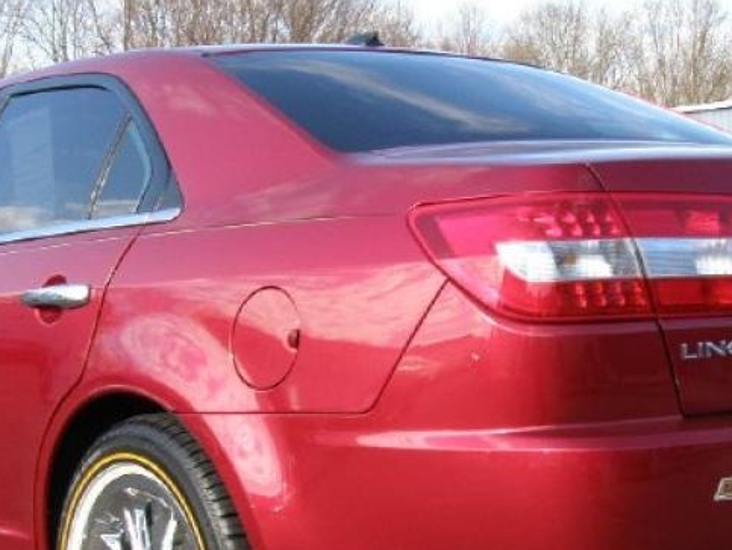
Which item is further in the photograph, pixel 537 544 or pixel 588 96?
pixel 588 96

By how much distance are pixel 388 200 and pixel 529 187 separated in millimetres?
291

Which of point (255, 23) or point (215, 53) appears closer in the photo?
point (215, 53)

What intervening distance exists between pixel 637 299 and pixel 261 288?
74 centimetres

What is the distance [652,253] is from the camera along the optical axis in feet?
9.56

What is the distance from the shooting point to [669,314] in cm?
290

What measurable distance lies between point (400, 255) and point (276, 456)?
1.50 ft

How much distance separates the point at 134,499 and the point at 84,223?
689 millimetres

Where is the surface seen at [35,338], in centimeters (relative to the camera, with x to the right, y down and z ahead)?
(-75, 14, 371)

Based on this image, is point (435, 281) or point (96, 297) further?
point (96, 297)

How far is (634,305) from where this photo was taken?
287 centimetres

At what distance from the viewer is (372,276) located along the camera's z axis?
2995 mm

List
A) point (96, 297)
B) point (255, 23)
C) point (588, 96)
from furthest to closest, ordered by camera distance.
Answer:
point (255, 23) → point (588, 96) → point (96, 297)

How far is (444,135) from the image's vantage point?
3537mm

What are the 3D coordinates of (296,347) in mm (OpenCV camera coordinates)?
(-132, 138, 3084)

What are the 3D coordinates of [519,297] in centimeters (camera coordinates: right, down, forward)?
(27, 4, 283)

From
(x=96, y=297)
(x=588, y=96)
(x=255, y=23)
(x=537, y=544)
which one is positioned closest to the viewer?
(x=537, y=544)

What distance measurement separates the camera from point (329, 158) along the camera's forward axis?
3299 mm

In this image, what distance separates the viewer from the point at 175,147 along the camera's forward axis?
3.62m

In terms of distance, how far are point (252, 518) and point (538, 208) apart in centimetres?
82

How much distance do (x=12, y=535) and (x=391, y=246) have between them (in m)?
1.39

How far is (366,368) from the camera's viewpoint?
2968mm

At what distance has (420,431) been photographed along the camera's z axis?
2.89 metres
